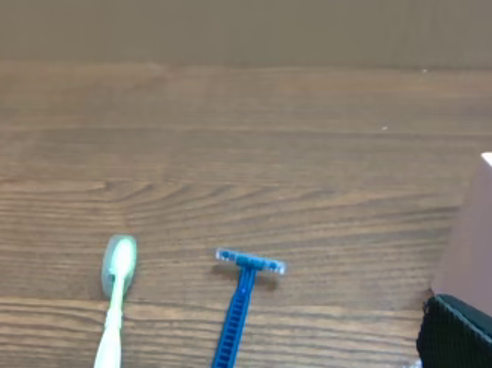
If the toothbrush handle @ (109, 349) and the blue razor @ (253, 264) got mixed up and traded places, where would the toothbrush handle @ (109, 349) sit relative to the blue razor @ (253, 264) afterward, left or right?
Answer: right
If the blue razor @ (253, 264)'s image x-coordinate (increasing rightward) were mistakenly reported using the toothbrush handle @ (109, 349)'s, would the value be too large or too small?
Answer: too small
